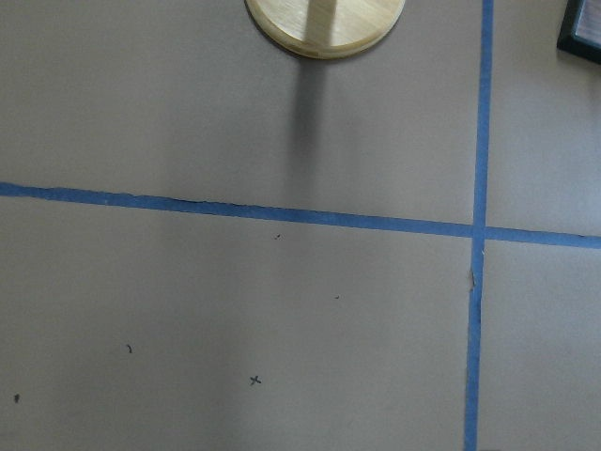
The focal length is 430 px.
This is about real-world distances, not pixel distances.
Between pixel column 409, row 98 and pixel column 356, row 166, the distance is 7.4 cm.
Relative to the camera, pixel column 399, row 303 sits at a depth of 33.8 cm.
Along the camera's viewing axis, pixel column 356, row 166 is 34.6 cm out.
